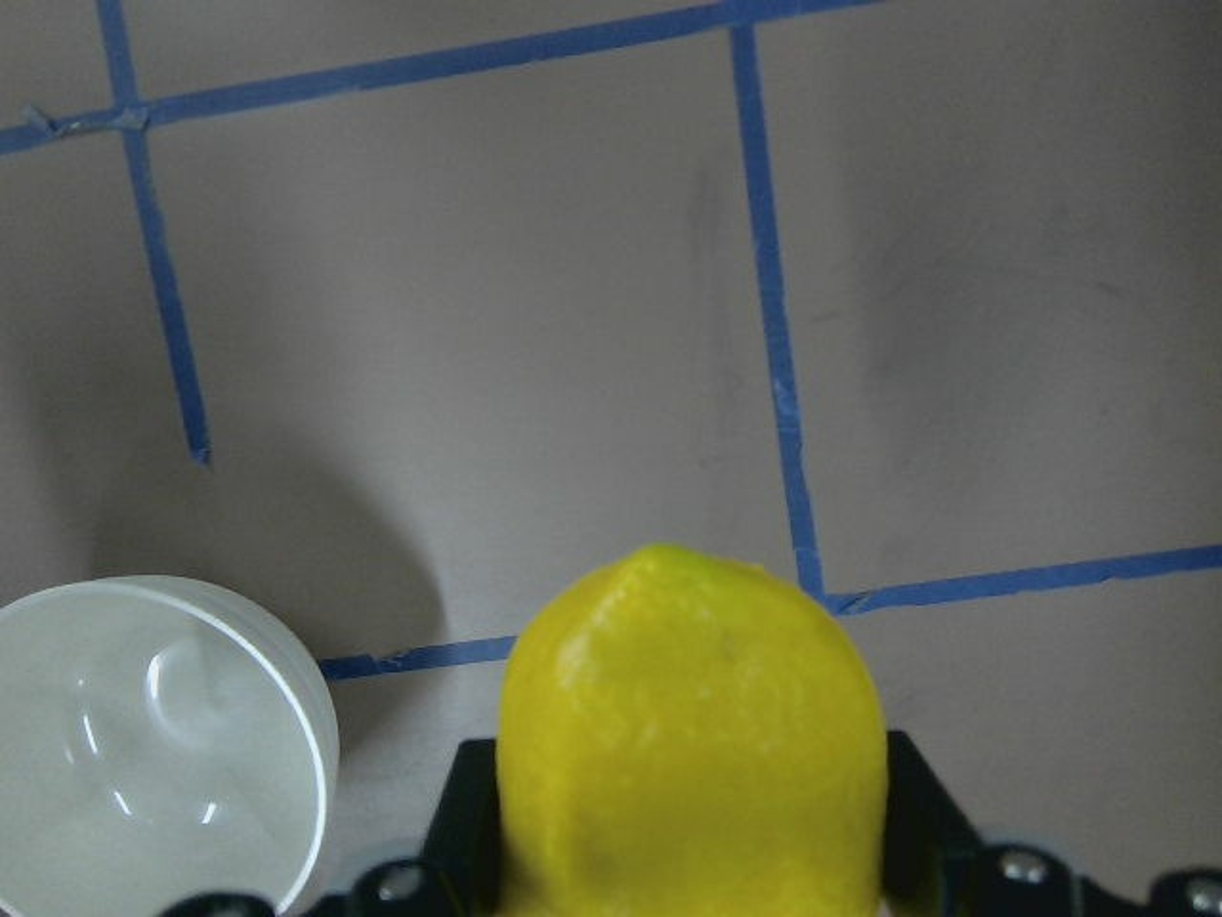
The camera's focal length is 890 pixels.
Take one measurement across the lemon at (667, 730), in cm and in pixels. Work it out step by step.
Physical span ≈ 5.7 cm
Edges: (501, 730), (884, 730)
Span in pixels = 884 − 501 = 383 px
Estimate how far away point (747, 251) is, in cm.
35.0
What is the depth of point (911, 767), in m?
0.138
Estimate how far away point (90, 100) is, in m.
0.352
